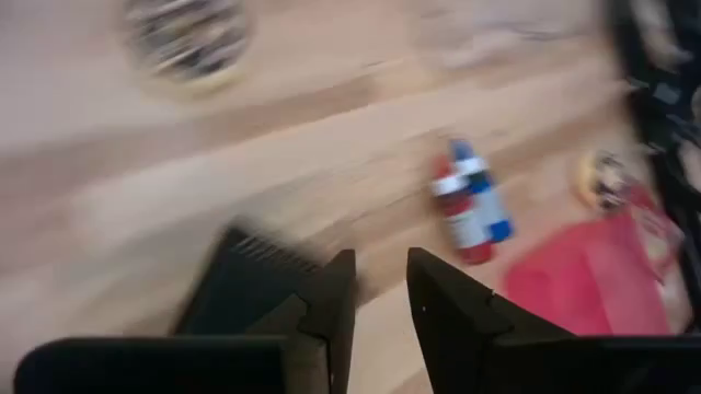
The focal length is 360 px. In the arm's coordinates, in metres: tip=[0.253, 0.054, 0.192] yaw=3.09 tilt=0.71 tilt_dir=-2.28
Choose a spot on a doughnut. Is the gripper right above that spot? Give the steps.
Doughnut: at (187, 39)
Going straight down, the gripper lands at: (261, 267)
Gap right in the image ≈ -0.061 m
Gap up in the image ≈ 0.181 m
Image right, in the arm's axes = (cos(yaw), sin(yaw)) = (cos(3.09), sin(3.09)) = (-0.999, 0.052)
Image up, in the arm's axes = (-sin(yaw), cos(yaw)) = (-0.052, -0.999)
Move = gap right · image right + gap up · image up = -0.061 · (-0.999, 0.052) + 0.181 · (-0.052, -0.999) = (0.052, -0.184) m
Goal = tip + move = (0.253, 0.054) + (0.052, -0.184) = (0.305, -0.130) m
Length of the move = √(0.052² + (-0.184)²) = 0.191 m
Lined up (within 0.02 m)? 0.191 ≥ 0.02, so no
